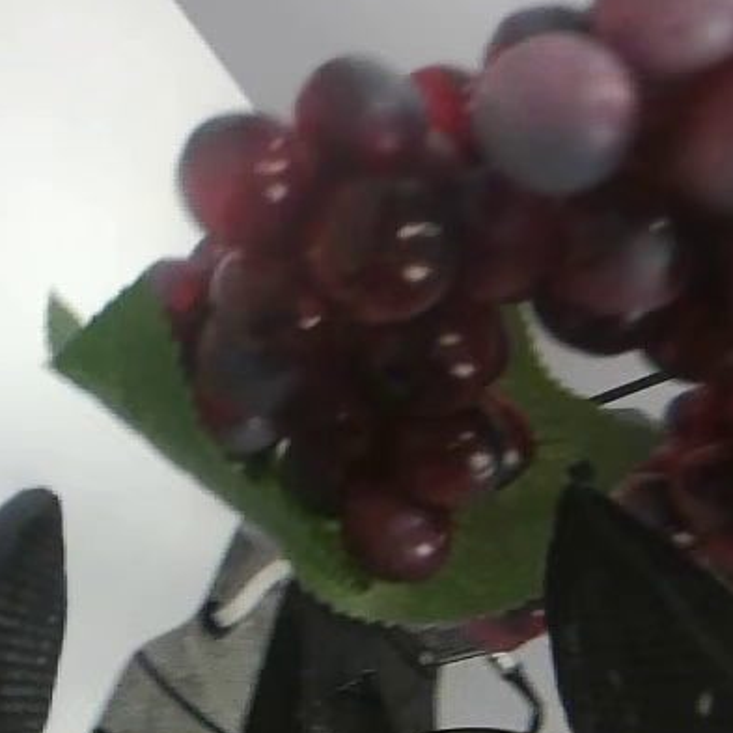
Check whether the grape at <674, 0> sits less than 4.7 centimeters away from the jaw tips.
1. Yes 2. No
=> 2
